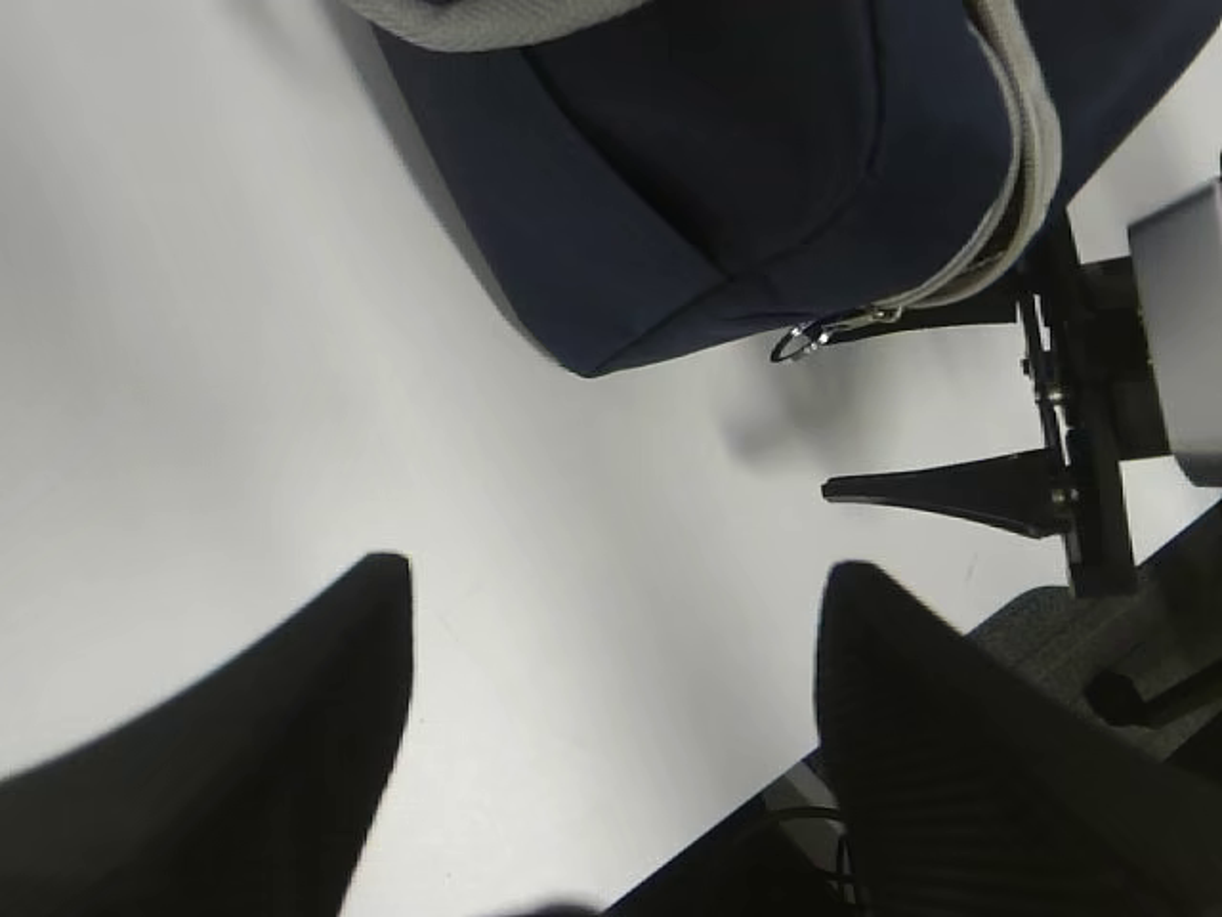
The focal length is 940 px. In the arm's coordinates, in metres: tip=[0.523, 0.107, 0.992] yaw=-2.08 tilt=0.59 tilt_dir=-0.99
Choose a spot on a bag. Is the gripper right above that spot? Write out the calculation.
Bag: at (707, 172)
Spot straight below the gripper: (436, 613)
Gap right in the image ~ 0.042 m
Gap up in the image ~ 0.107 m
Image right, in the arm's axes = (cos(yaw), sin(yaw)) = (cos(-2.08), sin(-2.08)) = (-0.487, -0.873)
Image up, in the arm's axes = (-sin(yaw), cos(yaw)) = (0.873, -0.487)
Move = gap right * image right + gap up * image up = 0.042 * (-0.487, -0.873) + 0.107 * (0.873, -0.487) = (0.073, -0.089) m
Goal = tip + move = (0.523, 0.107) + (0.073, -0.089) = (0.596, 0.018) m
Length of the move = sqrt(0.073**2 + (-0.089)**2) = 0.115 m
Lined up (within 0.02 m)? 0.115 >= 0.02, so no
